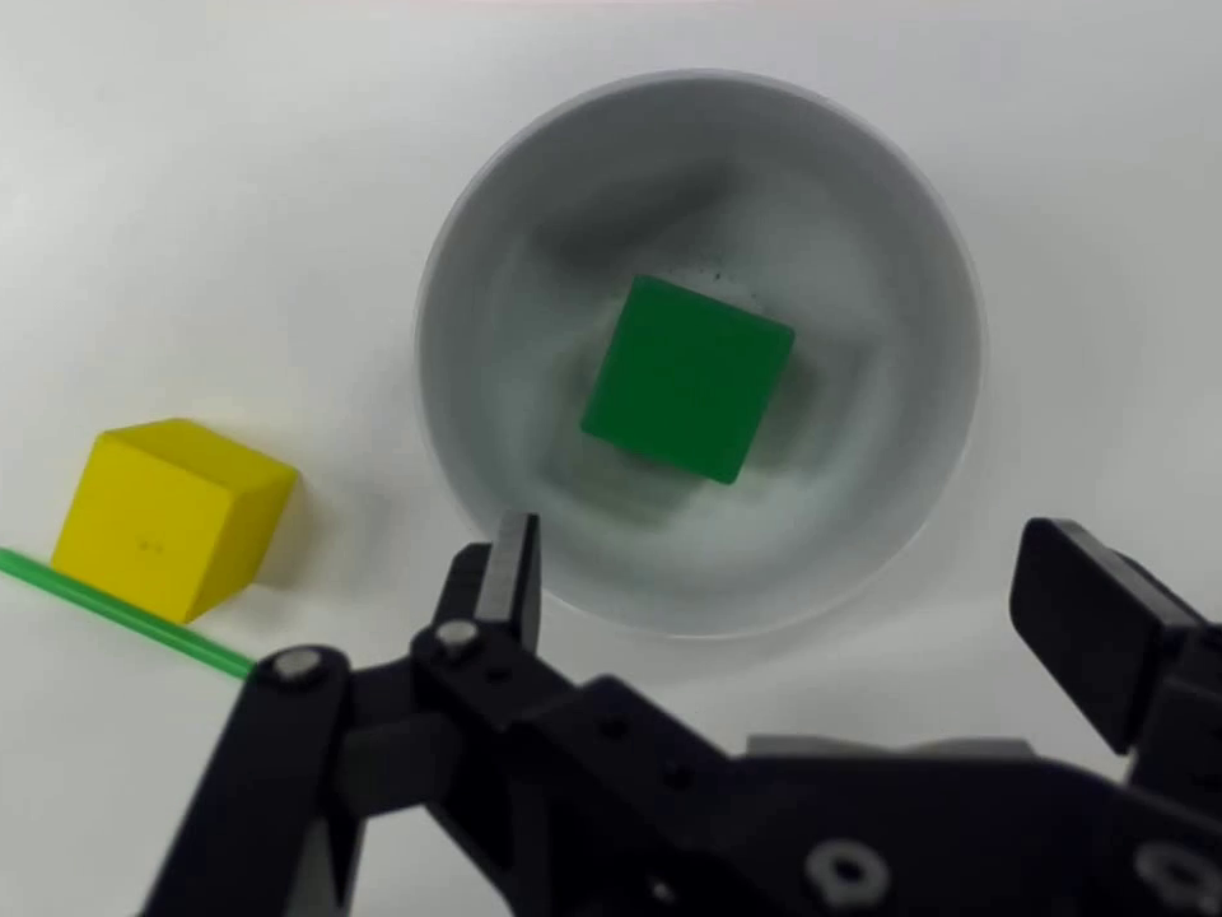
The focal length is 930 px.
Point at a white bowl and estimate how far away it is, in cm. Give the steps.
Pixel: (700, 180)
Edges: (492, 161), (908, 539)
Size in the image = sqrt((908 - 492)**2 + (539 - 161)**2) = 562 px
True size ~ 16.2 cm
Depth = focal length * true size / size in the image = 930 * 16.2 / 562 = 26.8 cm
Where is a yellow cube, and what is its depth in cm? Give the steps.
Pixel: (181, 492)
Edges: (82, 479), (262, 556)
Size in the image = sqrt((262 - 82)**2 + (556 - 479)**2) = 196 px
True size ~ 6.4 cm
Depth = focal length * true size / size in the image = 930 * 6.4 / 196 = 30.4 cm
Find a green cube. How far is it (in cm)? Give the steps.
Pixel: (695, 358)
Edges: (607, 350), (766, 409)
Size in the image = sqrt((766 - 607)**2 + (409 - 350)**2) = 170 px
True size ~ 4.9 cm
Depth = focal length * true size / size in the image = 930 * 4.9 / 170 = 26.8 cm
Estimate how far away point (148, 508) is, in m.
0.29
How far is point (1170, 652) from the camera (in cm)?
12.5
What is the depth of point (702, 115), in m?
0.24
